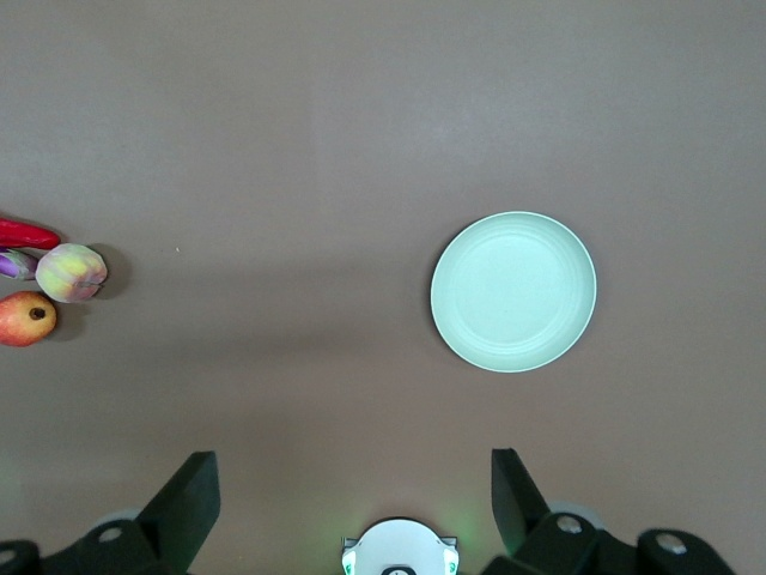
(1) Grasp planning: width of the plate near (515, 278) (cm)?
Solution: Maybe 22 centimetres.
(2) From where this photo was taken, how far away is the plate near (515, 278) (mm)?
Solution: Somewhere near 644 millimetres.
